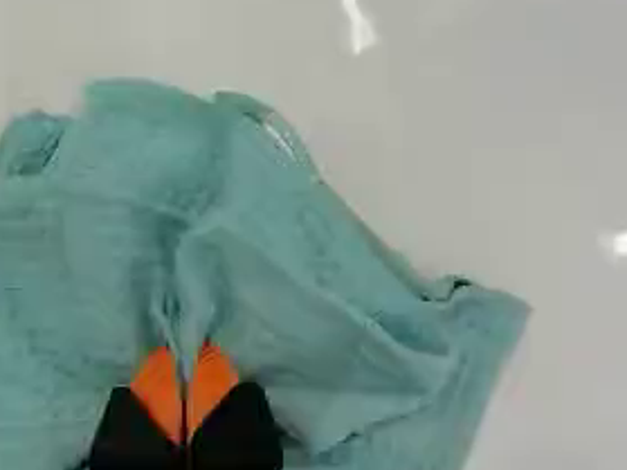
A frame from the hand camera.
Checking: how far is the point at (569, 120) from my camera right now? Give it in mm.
276
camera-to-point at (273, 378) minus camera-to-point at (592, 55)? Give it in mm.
-114
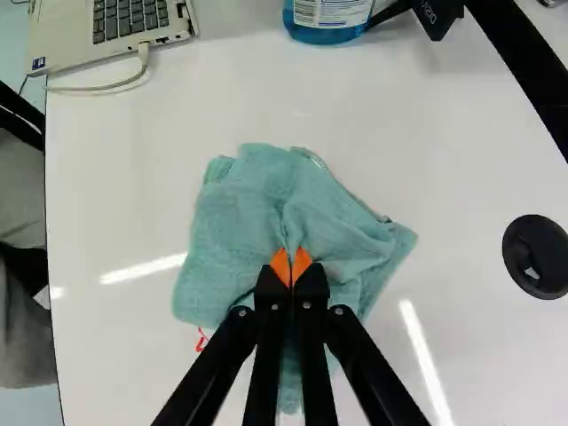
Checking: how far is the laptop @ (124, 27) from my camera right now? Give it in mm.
267
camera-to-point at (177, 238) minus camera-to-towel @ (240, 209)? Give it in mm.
34
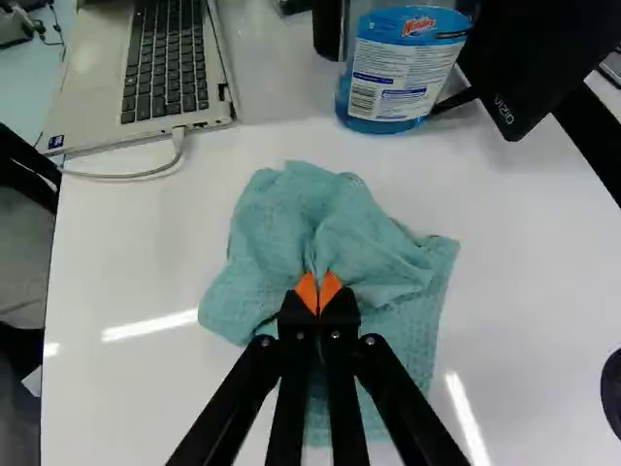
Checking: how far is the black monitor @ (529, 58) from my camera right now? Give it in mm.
185
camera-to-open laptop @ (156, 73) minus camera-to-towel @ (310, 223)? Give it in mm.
98
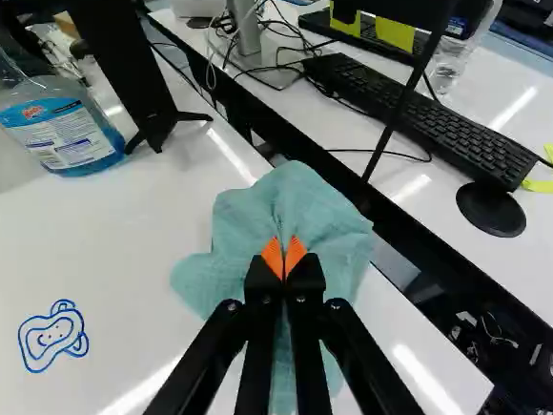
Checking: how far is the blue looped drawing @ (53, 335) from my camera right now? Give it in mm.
236
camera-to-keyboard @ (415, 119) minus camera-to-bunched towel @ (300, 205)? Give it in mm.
147
